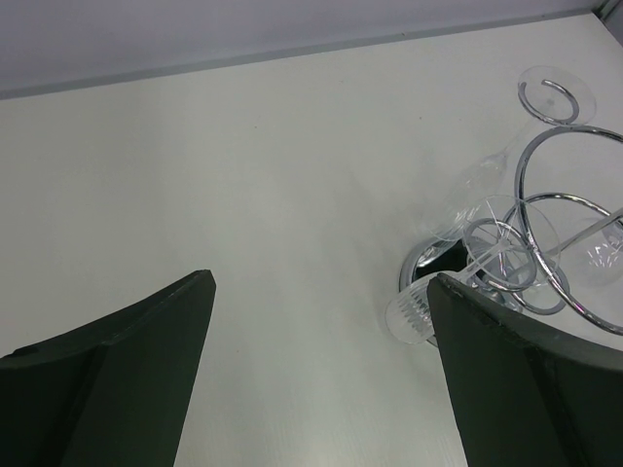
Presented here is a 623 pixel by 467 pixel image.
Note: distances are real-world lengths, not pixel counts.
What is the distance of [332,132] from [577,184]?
364 mm

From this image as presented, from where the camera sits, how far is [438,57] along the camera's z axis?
2.072 feet

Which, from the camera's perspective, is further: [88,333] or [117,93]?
[117,93]

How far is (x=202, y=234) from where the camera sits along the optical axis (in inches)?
18.34

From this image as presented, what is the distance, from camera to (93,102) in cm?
53.7

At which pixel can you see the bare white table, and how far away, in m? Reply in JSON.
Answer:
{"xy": [243, 146], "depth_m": 0.525}

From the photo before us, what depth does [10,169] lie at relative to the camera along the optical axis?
0.482 meters

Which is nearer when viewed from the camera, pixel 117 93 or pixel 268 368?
pixel 268 368

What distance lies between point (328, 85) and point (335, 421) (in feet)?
1.530

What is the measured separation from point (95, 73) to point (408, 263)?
53.3 centimetres

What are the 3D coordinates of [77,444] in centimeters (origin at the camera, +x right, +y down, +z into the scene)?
(-4.5, 3.9, 7.1)

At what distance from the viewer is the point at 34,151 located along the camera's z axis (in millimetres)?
496

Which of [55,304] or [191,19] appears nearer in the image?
[55,304]

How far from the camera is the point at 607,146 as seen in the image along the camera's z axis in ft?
1.905

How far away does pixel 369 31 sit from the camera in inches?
25.45

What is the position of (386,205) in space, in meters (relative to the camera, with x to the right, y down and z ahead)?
(0.093, -0.038, 0.504)

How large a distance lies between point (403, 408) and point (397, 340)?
7.1cm

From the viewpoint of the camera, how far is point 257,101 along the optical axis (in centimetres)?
56.1
